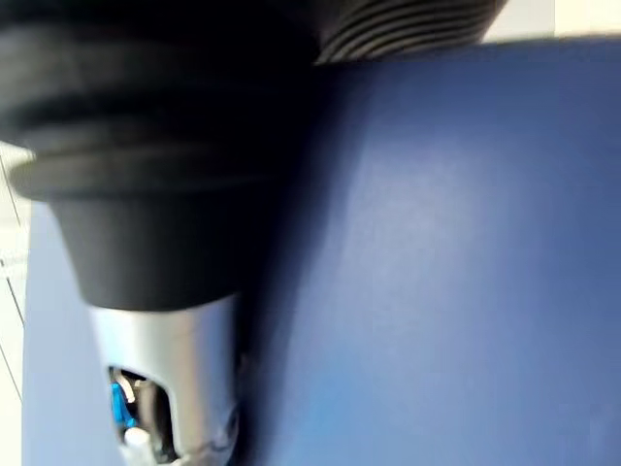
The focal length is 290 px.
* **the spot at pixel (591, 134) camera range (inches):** 3
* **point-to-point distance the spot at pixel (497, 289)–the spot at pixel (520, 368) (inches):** 1
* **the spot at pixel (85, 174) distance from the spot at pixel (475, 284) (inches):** 5
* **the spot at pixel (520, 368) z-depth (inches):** 3
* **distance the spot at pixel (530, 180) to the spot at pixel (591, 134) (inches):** 1
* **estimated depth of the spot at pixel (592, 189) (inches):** 3
